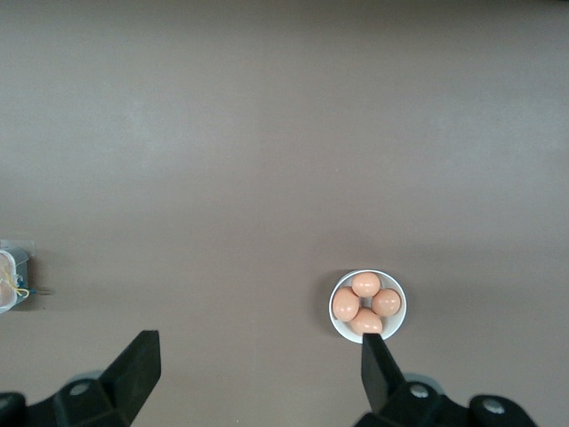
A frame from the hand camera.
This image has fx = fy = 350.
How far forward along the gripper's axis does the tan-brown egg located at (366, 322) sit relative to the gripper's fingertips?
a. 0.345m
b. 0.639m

a. 0.345m

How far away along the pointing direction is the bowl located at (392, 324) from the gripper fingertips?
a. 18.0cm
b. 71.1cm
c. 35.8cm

c. 35.8cm

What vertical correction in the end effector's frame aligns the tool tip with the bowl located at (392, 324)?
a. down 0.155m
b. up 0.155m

a. down 0.155m

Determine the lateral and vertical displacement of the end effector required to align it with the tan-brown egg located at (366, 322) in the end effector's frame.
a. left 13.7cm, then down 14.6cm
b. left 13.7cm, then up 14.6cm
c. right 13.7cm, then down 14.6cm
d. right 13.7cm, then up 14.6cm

c. right 13.7cm, then down 14.6cm

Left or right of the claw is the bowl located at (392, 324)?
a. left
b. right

b. right

